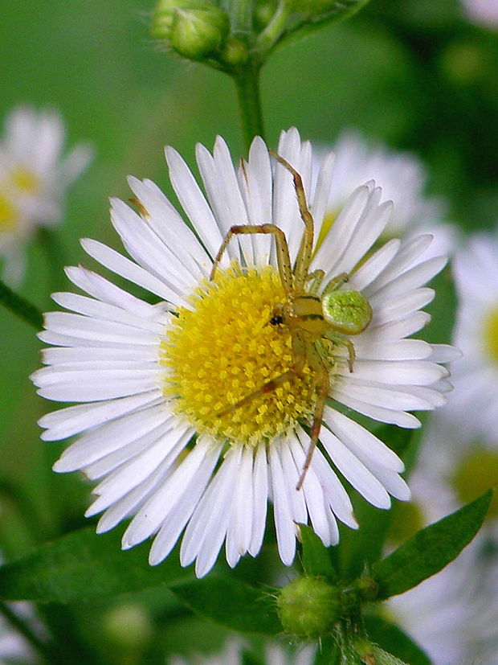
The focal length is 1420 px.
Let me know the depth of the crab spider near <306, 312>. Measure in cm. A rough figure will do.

The crab spider near <306, 312> sits about 6 cm away.

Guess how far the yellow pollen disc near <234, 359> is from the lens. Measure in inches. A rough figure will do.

Roughly 2 in.

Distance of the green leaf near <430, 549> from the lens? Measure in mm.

The camera is 53 mm from the green leaf near <430, 549>.

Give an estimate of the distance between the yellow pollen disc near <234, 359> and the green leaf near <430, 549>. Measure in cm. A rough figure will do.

Roughly 1 cm.

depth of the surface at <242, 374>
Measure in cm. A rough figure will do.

That's 6 cm.

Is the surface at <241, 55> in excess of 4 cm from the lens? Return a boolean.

True

